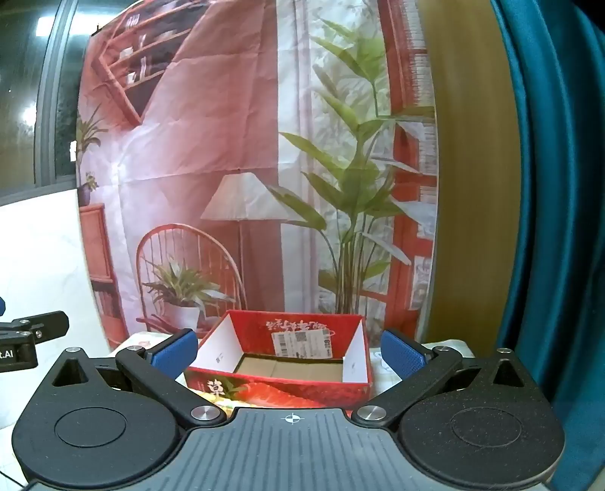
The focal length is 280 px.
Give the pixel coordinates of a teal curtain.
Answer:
(560, 207)

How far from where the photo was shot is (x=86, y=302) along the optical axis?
1.05 meters

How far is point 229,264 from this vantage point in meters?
0.76

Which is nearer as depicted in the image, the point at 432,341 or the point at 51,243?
the point at 432,341

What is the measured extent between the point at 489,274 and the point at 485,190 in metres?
0.23

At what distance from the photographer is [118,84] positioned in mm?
700

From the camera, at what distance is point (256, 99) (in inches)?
24.71

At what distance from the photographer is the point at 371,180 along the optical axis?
25.01 inches

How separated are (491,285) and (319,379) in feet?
1.77

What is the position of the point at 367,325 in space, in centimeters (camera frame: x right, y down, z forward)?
(21.3, 17.1, 76.1)

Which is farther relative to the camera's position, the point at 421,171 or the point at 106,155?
the point at 106,155

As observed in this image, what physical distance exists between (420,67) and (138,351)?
2.491 ft

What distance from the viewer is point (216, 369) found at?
528 mm

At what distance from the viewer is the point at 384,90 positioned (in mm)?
556

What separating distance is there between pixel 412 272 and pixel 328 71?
1.779ft

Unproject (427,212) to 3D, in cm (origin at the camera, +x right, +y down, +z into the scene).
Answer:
(32.8, -12.4, 61.9)

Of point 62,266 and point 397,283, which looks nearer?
point 397,283

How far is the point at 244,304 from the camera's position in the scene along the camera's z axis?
79.6 cm
